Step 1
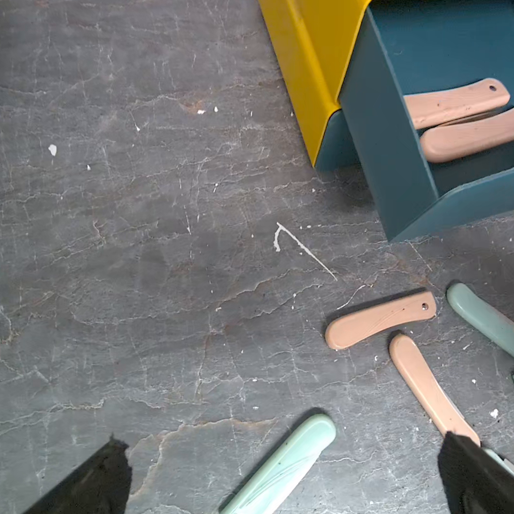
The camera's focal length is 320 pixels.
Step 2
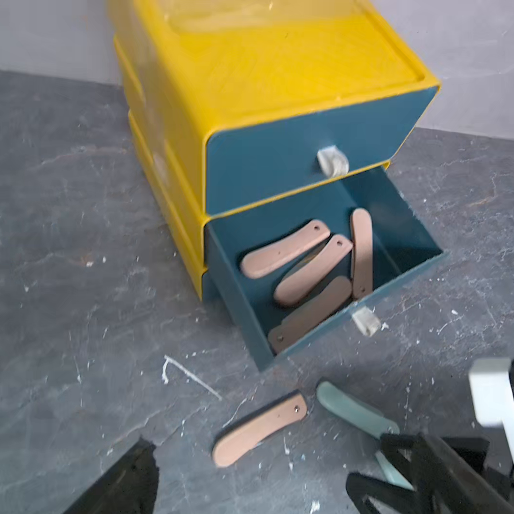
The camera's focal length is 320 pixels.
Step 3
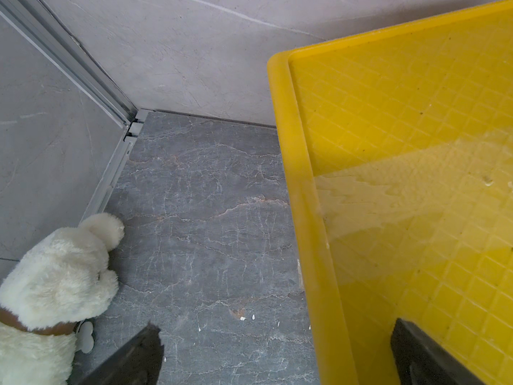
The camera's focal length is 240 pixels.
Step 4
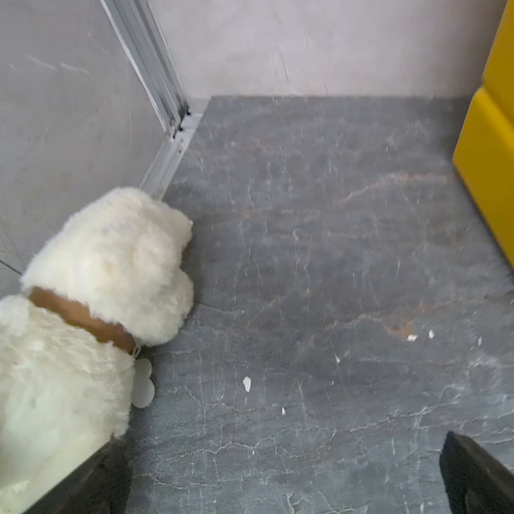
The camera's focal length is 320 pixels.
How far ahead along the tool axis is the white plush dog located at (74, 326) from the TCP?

10.1cm.

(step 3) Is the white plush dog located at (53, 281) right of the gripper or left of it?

Left.

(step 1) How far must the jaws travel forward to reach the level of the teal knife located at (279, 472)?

8.2cm.

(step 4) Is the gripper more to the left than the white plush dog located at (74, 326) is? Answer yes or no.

No.

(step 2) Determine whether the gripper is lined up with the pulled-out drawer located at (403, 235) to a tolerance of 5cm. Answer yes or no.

No.

